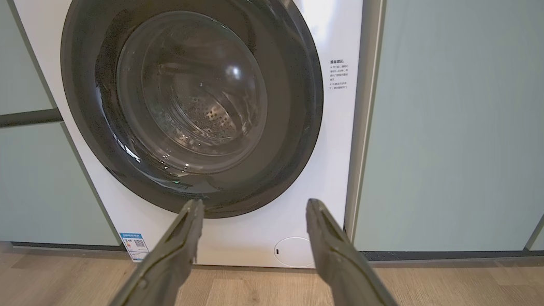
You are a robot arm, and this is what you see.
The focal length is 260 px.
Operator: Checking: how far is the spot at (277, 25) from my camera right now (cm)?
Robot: From the viewpoint of this photo, the spot at (277, 25) is 39.9 centimetres away.
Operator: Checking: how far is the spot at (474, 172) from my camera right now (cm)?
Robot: From the viewpoint of this photo, the spot at (474, 172) is 54.8 centimetres away.
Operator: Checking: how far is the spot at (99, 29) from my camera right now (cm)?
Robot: From the viewpoint of this photo, the spot at (99, 29) is 41.3 centimetres away.
